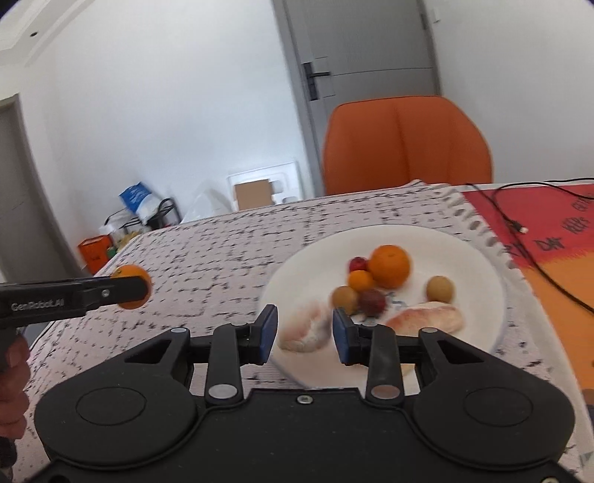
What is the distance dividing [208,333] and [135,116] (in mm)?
1937

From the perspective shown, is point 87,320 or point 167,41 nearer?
point 87,320

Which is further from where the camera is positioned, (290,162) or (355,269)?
(290,162)

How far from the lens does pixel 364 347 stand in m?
0.090

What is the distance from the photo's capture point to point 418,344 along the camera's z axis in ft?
0.274

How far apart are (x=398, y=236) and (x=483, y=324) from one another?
13.2 cm

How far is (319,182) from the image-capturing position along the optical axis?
5.444 ft

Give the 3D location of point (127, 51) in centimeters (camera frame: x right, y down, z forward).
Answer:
(-122.6, -134.9, 125.6)

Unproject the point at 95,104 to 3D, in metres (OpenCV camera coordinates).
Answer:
(-1.586, -1.080, 1.450)

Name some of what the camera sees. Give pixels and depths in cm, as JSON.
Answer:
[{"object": "white plate", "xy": [482, 260], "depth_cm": 20.6}]

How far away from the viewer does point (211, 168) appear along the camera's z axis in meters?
1.686

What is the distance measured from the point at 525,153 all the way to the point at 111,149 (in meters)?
2.467

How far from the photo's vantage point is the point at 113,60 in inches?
50.44

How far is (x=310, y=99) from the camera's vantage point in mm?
1418

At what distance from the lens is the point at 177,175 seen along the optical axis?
67.89 inches

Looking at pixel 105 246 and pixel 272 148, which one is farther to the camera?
pixel 105 246

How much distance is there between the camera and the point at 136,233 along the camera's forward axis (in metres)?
1.788

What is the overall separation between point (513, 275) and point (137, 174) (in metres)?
2.171
